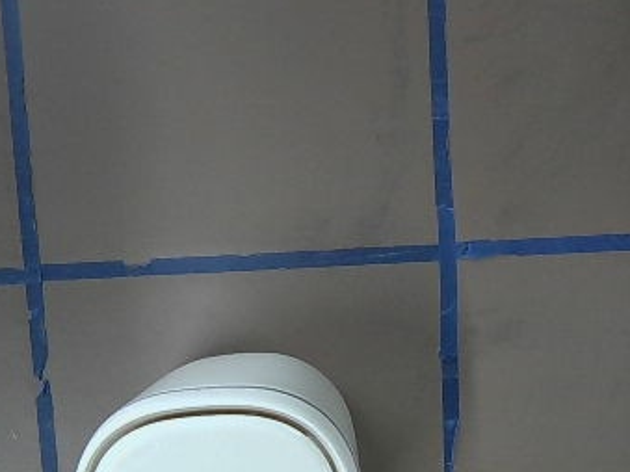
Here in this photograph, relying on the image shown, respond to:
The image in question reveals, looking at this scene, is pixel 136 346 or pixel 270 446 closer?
pixel 270 446

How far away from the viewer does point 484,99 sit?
49.1 centimetres

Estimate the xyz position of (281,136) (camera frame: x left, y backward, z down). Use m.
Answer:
(0.019, -0.498, -0.057)

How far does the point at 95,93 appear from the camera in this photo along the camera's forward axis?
0.501 metres

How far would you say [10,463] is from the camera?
0.519m

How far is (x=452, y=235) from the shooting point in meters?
0.498

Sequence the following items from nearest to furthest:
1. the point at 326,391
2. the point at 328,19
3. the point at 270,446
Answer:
the point at 270,446, the point at 326,391, the point at 328,19

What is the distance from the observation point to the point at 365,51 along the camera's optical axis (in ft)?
1.616

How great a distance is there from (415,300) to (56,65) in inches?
9.62

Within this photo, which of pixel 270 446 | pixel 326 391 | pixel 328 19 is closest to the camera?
pixel 270 446

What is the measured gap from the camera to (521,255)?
1.629 ft

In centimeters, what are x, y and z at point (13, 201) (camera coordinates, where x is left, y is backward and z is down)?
(17.4, -50.8, -1.9)

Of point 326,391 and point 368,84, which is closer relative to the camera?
point 326,391

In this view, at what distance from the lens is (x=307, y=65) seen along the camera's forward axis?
494 mm

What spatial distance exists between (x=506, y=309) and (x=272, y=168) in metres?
0.159

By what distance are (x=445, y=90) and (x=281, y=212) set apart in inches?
4.58

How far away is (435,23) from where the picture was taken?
1.605ft

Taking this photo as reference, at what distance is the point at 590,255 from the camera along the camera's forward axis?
49.4 centimetres

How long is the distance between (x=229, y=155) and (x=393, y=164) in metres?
0.094

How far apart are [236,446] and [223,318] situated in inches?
5.71

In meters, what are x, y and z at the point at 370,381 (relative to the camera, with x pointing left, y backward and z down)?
(-0.033, -0.505, 0.087)

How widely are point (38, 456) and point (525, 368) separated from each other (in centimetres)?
29.8

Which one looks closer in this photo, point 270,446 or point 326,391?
point 270,446
